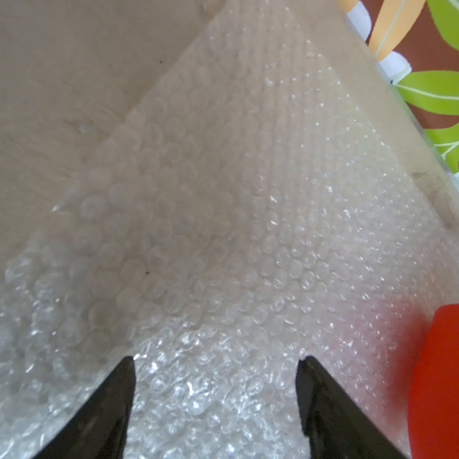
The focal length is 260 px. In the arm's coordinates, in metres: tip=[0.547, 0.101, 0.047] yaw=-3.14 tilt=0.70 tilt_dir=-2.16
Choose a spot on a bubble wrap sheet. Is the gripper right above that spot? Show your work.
Bubble wrap sheet: at (245, 241)
Spot straight below the gripper: (196, 349)
Offset right in the image ≈ 0.025 m
Offset up in the image ≈ 0.046 m
Image right, in the arm's axes = (cos(yaw), sin(yaw)) = (cos(-3.14), sin(-3.14)) = (-1.000, -0.002)
Image up, in the arm's axes = (-sin(yaw), cos(yaw)) = (0.002, -1.000)
Move = offset right × image right + offset up × image up = 0.025 × (-1.000, -0.002) + 0.046 × (0.002, -1.000) = (-0.025, -0.046) m
Goal = tip + move = (0.547, 0.101) + (-0.025, -0.046) = (0.522, 0.055) m
Distance to move = √((-0.025)² + (-0.046)²) = 0.052 m
Lined up (within 0.02 m)? 0.052 ≥ 0.02, so no
